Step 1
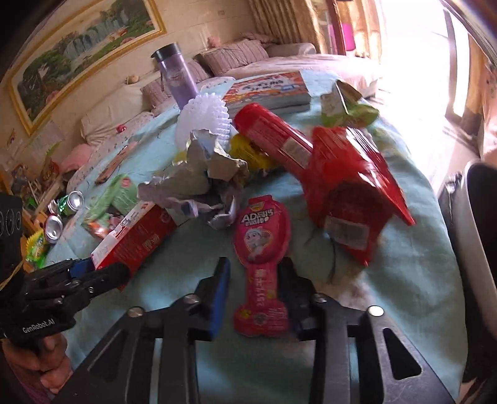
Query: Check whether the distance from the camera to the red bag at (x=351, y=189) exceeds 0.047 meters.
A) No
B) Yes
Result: B
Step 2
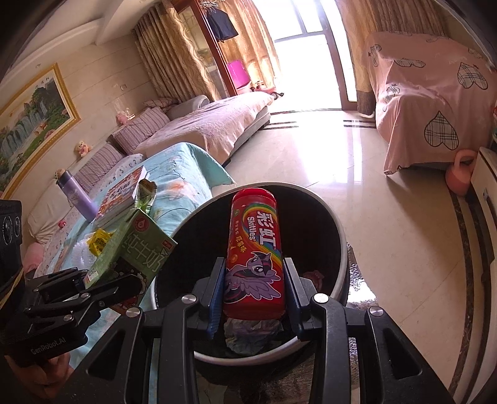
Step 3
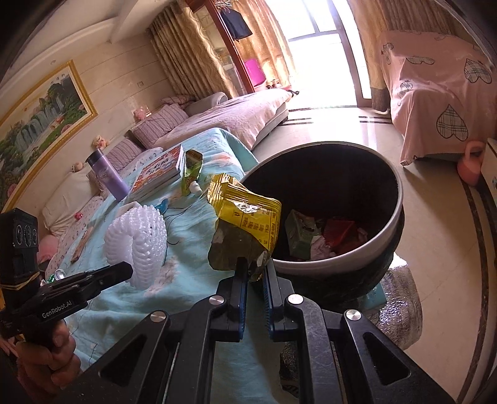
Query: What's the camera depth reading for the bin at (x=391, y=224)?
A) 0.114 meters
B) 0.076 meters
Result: A
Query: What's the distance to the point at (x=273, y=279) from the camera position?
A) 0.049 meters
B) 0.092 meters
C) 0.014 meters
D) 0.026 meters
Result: B
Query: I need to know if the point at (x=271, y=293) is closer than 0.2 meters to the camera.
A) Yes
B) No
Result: A
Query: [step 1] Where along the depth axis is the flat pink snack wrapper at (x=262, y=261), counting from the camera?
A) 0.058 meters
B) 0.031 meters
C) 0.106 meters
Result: C
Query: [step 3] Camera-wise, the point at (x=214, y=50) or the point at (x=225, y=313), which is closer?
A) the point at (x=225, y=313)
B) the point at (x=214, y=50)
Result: A
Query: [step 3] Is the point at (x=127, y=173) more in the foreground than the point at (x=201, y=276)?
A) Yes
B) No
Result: B
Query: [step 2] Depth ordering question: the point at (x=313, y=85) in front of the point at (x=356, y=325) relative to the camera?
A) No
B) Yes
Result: A
